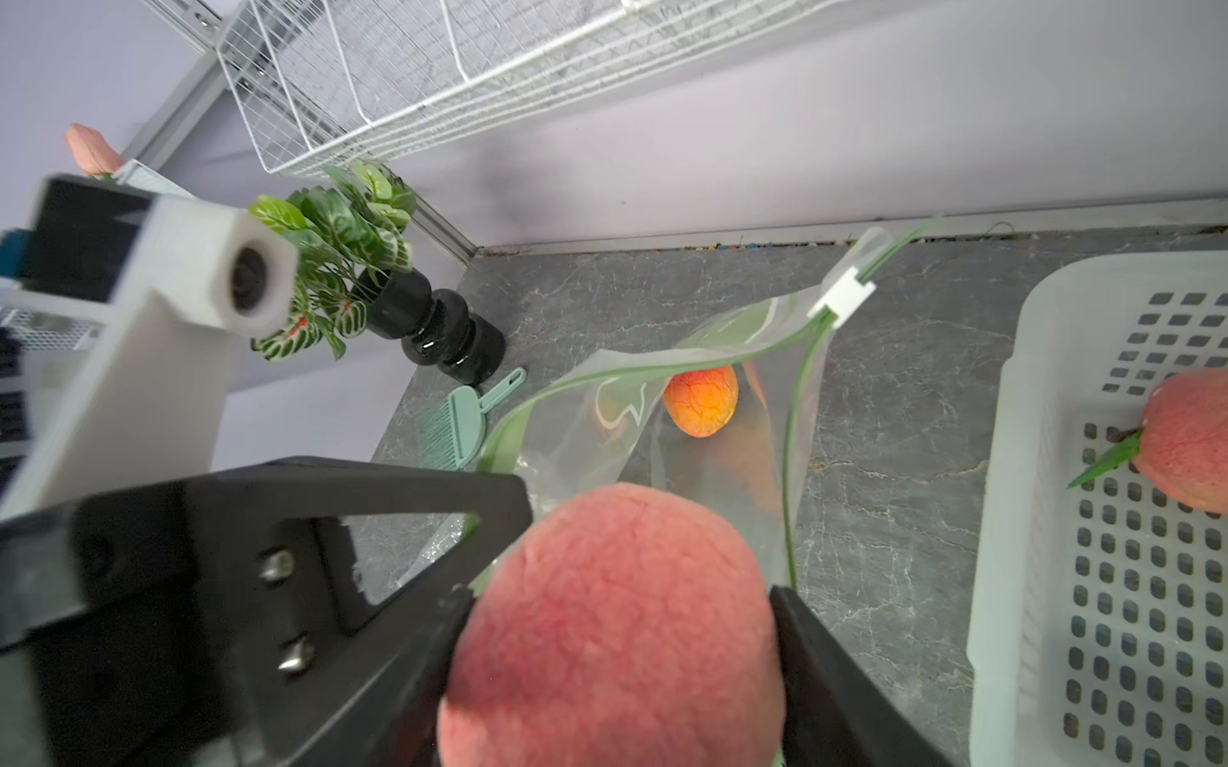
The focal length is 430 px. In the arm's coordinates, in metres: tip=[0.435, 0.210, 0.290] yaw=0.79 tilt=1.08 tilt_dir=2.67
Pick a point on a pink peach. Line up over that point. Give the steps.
Pink peach: pixel (612, 663)
Where the gripper would land: (619, 618)
Offset right in the image ≈ 0.012 m
Offset up in the image ≈ -0.006 m
Image right, in the arm's axes = (cos(yaw), sin(yaw)) = (cos(0.79), sin(0.79)) = (0.704, 0.710)
Image up, in the arm's axes = (-sin(yaw), cos(yaw)) = (-0.710, 0.704)
Move = offset right × image right + offset up × image up = 0.012 × (0.704, 0.710) + (-0.006) × (-0.710, 0.704) = (0.013, 0.004) m
Target = tip + move = (0.435, 0.210) + (0.013, 0.004) = (0.448, 0.214) m
Length of the move = √(0.013² + 0.004²) = 0.014 m
Already lined up (within 0.02 m)? 0.014 < 0.02, so yes
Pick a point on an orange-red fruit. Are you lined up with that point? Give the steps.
Orange-red fruit: pixel (701, 401)
Where the gripper would land: (619, 618)
Offset right in the image ≈ -0.042 m (measured in the arm's xy plane; from this camera angle, the point appears right of the landing spot)
Offset up in the image ≈ 0.150 m
Image right, in the arm's axes = (cos(yaw), sin(yaw)) = (cos(0.79), sin(0.79)) = (0.704, 0.710)
Image up, in the arm's axes = (-sin(yaw), cos(yaw)) = (-0.710, 0.704)
Move = offset right × image right + offset up × image up = -0.042 × (0.704, 0.710) + 0.150 × (-0.710, 0.704) = (-0.136, 0.076) m
Target = tip + move = (0.435, 0.210) + (-0.136, 0.076) = (0.299, 0.286) m
Length of the move = √((-0.136)² + 0.076²) = 0.156 m
Lined up (within 0.02 m)? 0.156 ≥ 0.02, so no
